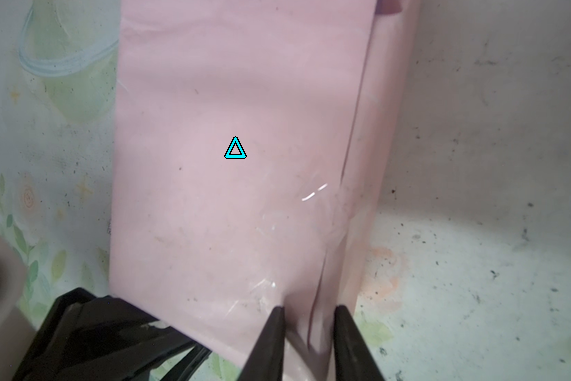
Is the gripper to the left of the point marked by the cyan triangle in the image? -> no
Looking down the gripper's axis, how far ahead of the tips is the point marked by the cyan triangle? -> 30 mm
